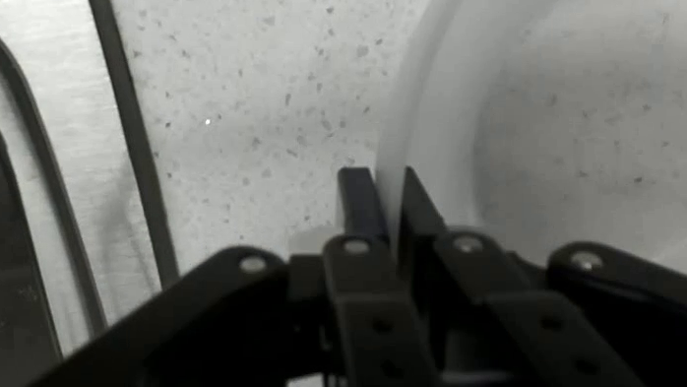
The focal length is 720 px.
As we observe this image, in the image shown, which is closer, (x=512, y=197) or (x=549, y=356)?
(x=549, y=356)

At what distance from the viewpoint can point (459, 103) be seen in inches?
9.28

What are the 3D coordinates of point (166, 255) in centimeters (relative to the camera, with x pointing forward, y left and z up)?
(25.0, 6.2, -2.2)

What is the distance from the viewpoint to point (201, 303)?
11.2 cm

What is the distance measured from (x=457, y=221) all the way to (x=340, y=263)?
0.121 m

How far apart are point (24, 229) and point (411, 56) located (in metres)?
0.146

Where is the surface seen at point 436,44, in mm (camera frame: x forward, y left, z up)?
(227, -28, 46)

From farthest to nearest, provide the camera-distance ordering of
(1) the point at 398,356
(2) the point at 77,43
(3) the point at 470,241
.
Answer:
(2) the point at 77,43 > (3) the point at 470,241 > (1) the point at 398,356

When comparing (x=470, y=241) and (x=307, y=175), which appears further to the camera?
(x=307, y=175)

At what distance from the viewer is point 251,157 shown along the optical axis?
242 millimetres

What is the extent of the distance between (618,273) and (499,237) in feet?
0.407

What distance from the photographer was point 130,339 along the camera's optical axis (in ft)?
0.336

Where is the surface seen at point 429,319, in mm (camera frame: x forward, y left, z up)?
(139, -15, -23)

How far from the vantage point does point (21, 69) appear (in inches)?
8.76

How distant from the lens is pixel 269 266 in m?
0.122

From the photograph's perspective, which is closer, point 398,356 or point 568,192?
point 398,356

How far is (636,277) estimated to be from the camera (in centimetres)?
12.7

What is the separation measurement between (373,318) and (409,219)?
0.156 feet

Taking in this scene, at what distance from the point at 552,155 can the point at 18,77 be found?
0.176 metres

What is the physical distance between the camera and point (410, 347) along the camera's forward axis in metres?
0.100

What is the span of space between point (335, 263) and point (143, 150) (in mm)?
131

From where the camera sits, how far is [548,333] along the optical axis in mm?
104

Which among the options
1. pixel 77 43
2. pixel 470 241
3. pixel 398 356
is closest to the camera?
pixel 398 356
